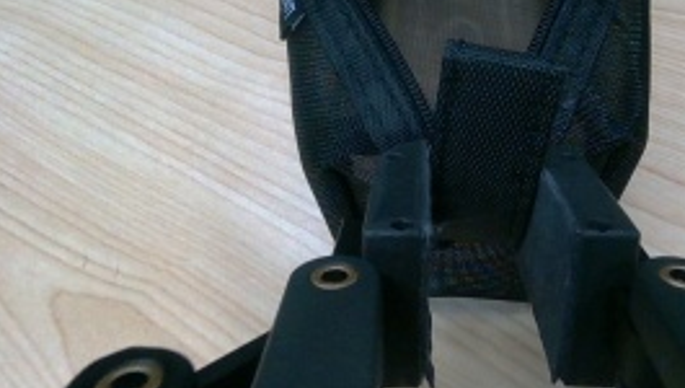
measured depth of point (x=171, y=153): 20.3cm.
the open pouch at (x=352, y=50) ↔ point (x=404, y=179) distance: 2.8cm.
larger camera distance point (x=466, y=314) or the open pouch at (x=352, y=50): Point (x=466, y=314).
point (x=611, y=244) z distance from camera: 7.0cm.
